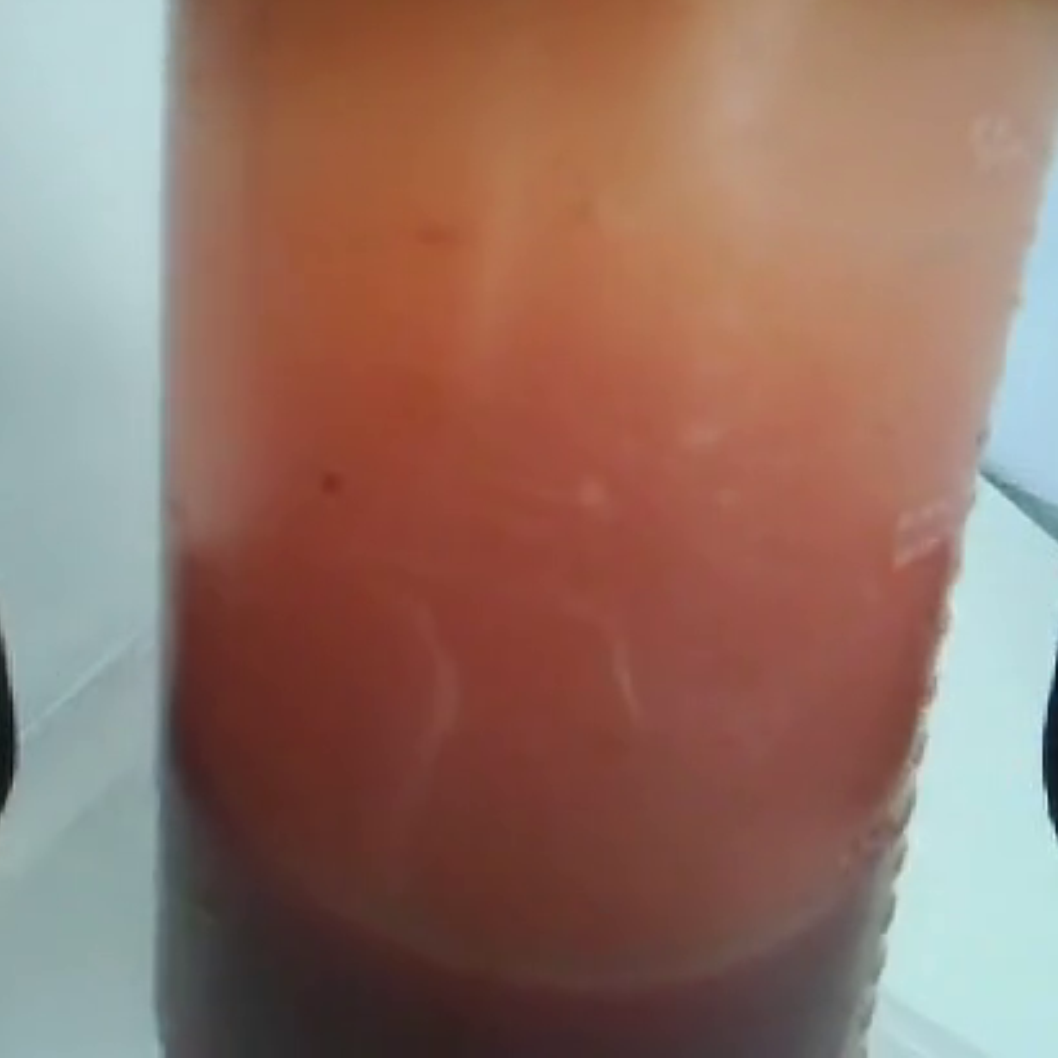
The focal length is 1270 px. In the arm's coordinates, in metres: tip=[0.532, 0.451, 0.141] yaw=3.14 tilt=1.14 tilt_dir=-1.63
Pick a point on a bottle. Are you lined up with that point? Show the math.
Bottle: pixel (599, 246)
Spot straight below the gripper: (525, 744)
Error right in the picture ≈ -0.005 m, after correcting for the viewing angle (in raw pixels, the point is right of the landing spot)
Error up in the picture ≈ -0.002 m
Picture right, in the arm's axes = (cos(yaw), sin(yaw)) = (cos(3.14), sin(3.14)) = (-1.000, 0.002)
Picture up, in the arm's axes = (-sin(yaw), cos(yaw)) = (-0.002, -1.000)
Move = error right × picture right + error up × picture up = -0.005 × (-1.000, 0.002) + (-0.002) × (-0.002, -1.000) = (0.005, 0.002) m
Target = tip + move = (0.532, 0.451) + (0.005, 0.002) = (0.537, 0.453) m
Distance to move = √(0.005² + 0.002²) = 0.005 m
Lined up (within 0.02 m)? 0.005 < 0.02, so yes
